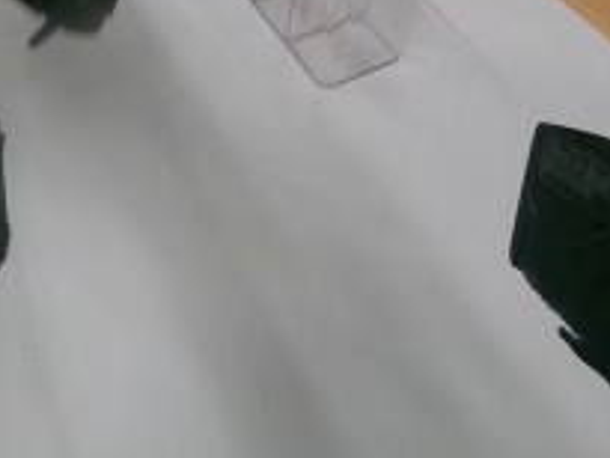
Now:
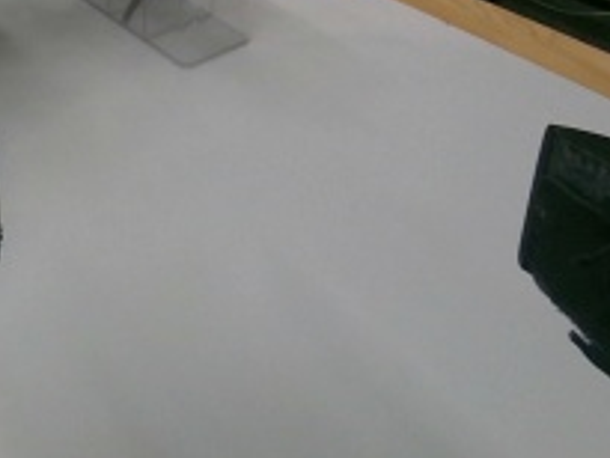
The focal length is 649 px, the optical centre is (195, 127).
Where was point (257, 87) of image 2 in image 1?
[395, 124]
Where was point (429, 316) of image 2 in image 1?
[517, 455]
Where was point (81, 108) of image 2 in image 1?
[209, 123]
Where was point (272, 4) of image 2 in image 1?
[434, 3]
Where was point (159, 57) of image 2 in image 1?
[297, 66]
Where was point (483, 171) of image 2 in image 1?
out of view
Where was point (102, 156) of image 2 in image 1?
[222, 189]
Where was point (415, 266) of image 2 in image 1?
[516, 391]
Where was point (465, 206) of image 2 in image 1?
hidden
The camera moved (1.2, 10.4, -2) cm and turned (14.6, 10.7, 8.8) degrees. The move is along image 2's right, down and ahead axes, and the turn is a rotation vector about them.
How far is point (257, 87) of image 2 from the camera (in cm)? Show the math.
In image 1: (395, 124)
Lens distortion: small
Corrected for the turn = (395, 124) rotated by (-14.6, -10.7, -8.8) degrees = (281, 268)
Shift in y = 268 - 87 = 181 px
Pixels from centre = 268 - 127 = 141 px
Depth = (focal length × move down - pixels from centre × move ahead) / shift = (649 × 10.4 - 141 × (-2)) / 181 = (6749.6 - (-282)) / 181 = 7031.6 / 181 = 38.8 cm
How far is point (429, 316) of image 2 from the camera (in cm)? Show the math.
In image 1: (517, 455)
Lens distortion: small
Corrected for the turn = (517, 455) rotated by (-14.6, -10.7, -8.8) degrees = (478, 603)
Shift in y = 603 - 316 = 287 px
Pixels from centre = 603 - 127 = 476 px
Depth = (focal length × move down - pixels from centre × move ahead) / shift = (649 × 10.4 - 476 × (-2)) / 287 = (6749.6 - (-952)) / 287 = 7701.6 / 287 = 26.8 cm
